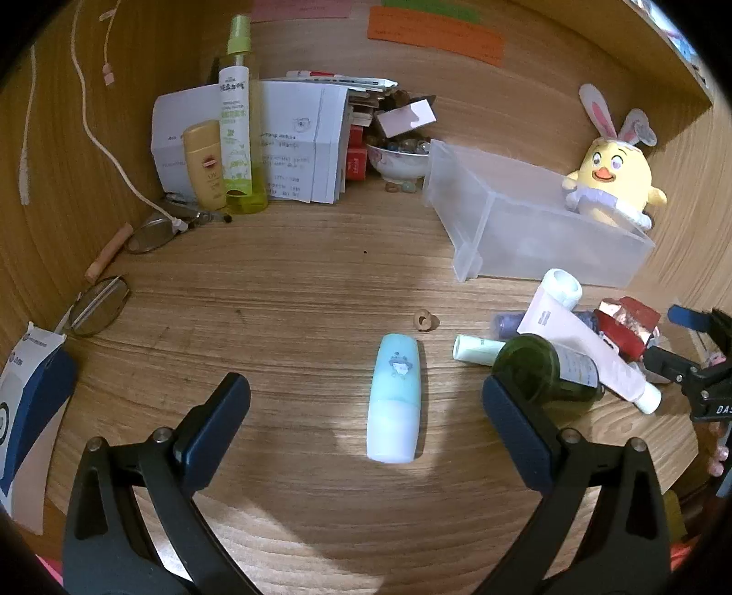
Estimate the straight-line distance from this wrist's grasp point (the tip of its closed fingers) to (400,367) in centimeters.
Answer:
1.8

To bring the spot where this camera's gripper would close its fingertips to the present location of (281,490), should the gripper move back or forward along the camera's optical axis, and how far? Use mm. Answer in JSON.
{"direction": "back", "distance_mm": 31}

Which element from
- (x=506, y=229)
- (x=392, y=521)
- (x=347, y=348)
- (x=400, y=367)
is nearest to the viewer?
(x=392, y=521)

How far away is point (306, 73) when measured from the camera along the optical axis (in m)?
0.303

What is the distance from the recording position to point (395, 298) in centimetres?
19.7

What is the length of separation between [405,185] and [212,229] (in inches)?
9.39

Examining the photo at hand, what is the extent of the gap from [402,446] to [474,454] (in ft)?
0.134

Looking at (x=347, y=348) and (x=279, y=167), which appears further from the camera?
(x=279, y=167)

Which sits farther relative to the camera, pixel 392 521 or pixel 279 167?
pixel 279 167

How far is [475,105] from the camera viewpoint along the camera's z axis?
34.6cm

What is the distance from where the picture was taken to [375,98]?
10.10 inches

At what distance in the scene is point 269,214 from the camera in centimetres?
27.7

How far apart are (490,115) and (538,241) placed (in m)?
0.300

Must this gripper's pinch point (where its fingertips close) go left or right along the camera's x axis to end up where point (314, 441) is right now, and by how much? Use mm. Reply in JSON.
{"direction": "left", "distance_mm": 25}

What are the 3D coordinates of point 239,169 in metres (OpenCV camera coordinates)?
(-0.128, -0.128, 0.243)

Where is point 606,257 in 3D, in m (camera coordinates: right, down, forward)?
(0.245, -0.039, 0.206)

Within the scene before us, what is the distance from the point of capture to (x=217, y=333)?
6.33 inches

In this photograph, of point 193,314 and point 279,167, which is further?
point 279,167

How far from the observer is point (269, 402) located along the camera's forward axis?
0.434ft

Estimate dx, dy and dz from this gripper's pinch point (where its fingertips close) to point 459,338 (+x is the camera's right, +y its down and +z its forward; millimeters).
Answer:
(54, -10, 26)

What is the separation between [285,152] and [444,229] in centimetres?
18.6

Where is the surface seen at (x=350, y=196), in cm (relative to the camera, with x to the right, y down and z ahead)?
(-1.8, -11.9, 32.1)

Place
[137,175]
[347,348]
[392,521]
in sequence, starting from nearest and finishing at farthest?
[392,521]
[347,348]
[137,175]

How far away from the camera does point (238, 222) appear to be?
0.857ft

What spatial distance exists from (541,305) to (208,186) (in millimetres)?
322

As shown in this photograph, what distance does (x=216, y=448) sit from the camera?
71mm

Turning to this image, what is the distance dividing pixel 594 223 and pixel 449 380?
0.188 m
